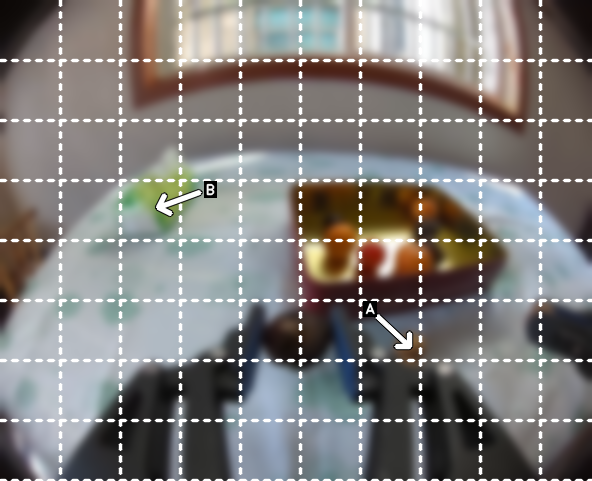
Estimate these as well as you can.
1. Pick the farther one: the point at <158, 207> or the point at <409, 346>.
The point at <158, 207>.
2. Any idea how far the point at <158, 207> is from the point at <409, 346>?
Roughly 32.7 centimeters.
